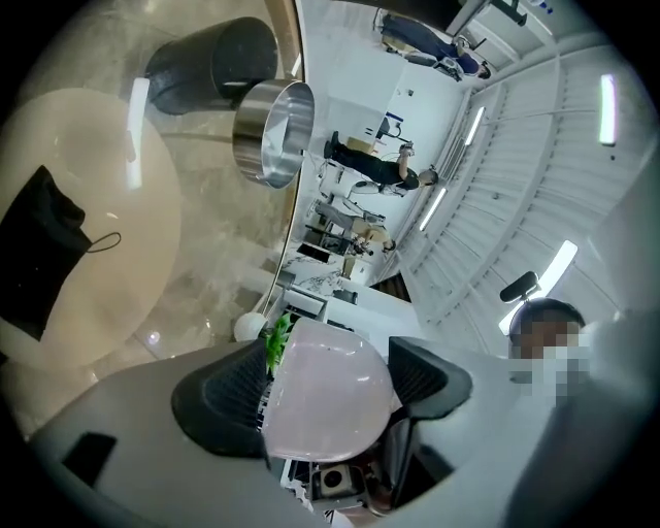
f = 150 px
Input: Work out how far pixel (380, 286) is from the camera's viewpoint. I need it in m.
Output: 4.64 metres.
Input: From where this photo was taken, how far away is pixel (401, 271)? I need it in m.
Output: 4.26 metres.
Input: Tell me the distance from the viewpoint to pixel (448, 291). I need it in m.
Output: 2.62 metres.
Input: Does pixel (348, 268) lie beyond 5.5 metres of the camera? Answer yes or no.
Output: No.
